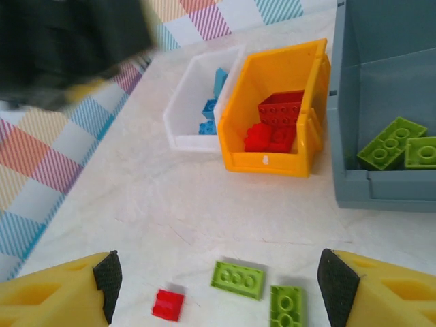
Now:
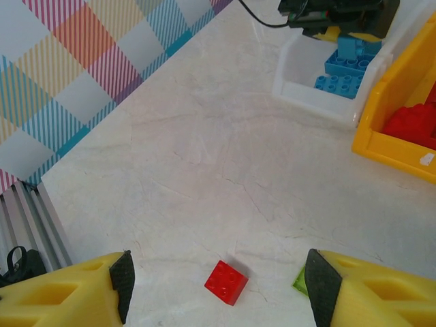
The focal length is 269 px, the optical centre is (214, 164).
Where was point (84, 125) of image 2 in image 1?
[42, 224]
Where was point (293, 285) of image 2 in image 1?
[212, 285]
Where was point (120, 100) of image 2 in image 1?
[68, 191]
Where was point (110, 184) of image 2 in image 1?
hidden
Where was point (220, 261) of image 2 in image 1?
[160, 290]
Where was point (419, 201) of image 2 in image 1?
[280, 189]
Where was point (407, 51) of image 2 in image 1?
[233, 94]
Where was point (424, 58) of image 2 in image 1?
[252, 92]
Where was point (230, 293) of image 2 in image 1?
[173, 312]
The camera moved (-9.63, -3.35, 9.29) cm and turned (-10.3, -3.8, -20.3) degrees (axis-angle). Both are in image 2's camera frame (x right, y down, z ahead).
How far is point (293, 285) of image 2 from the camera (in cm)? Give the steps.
Match in image 1: (212, 285)
Lens distortion: small
Corrected for the turn = (212, 285) rotated by (10.3, 3.8, 20.3) degrees = (198, 227)
Disparity in x = 198 - 293 = -95 px
Pixels from centre = 198 - 214 = -16 px
Depth = (focal length × move right - pixels from centre × move ahead) / disparity = (269 × (-9.63) - (-16) × 9.29) / (-95) = (-2590.47 - (-148.64)) / (-95) = -2441.83 / (-95) = 25.7 cm
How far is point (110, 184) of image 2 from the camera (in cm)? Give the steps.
Match in image 1: hidden, so can't triangulate
Estimated depth ≈ 44.5 cm
